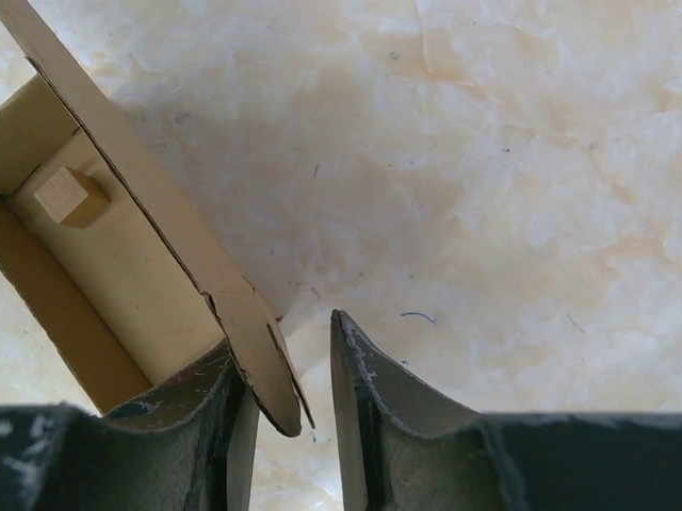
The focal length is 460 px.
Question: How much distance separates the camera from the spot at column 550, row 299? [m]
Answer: Approximately 0.264 metres.

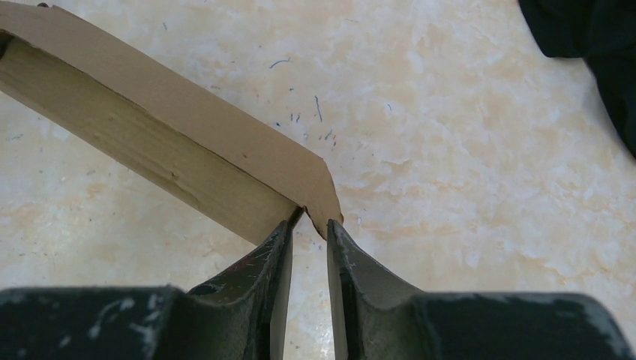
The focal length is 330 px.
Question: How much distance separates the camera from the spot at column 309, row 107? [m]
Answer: Approximately 0.285 metres.

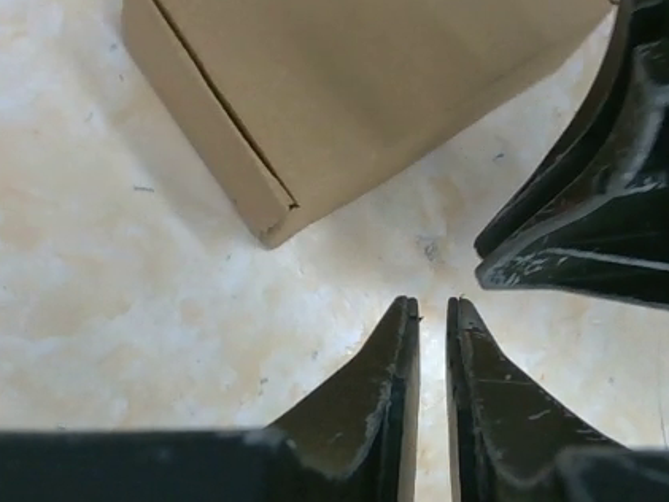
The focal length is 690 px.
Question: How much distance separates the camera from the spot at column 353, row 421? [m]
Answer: Approximately 0.084 metres.

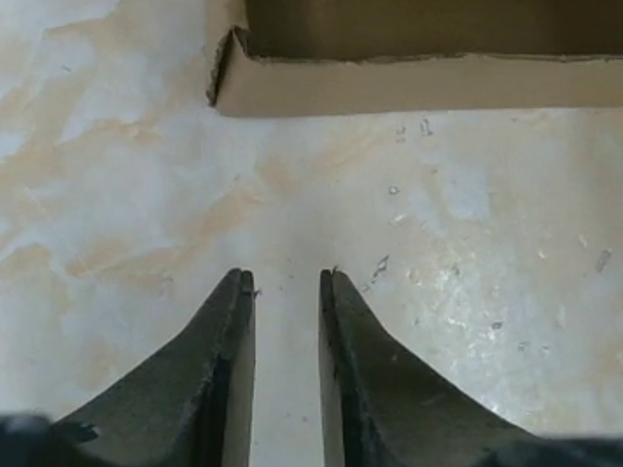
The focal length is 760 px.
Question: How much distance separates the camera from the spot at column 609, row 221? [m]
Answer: Approximately 0.204 metres.

